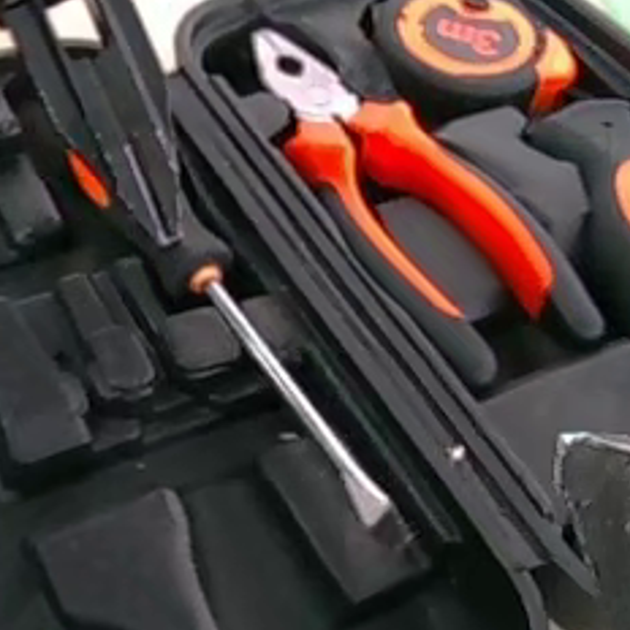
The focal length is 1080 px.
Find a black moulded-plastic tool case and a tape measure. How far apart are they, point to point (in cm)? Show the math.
Black moulded-plastic tool case: pixel (126, 552), depth ≈ 24.1 cm
Tape measure: pixel (462, 50), depth ≈ 34.4 cm
Difference across the image ≈ 18.1 cm
Depth difference = 34.4 − 24.1 = 10.3 cm
Total distance = √(difference across the image² + depth difference²) = √(18.1² + 10.3²) = 20.8 cm
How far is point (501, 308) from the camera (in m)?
0.291
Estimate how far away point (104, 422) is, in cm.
26.6
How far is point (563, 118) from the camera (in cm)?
32.4
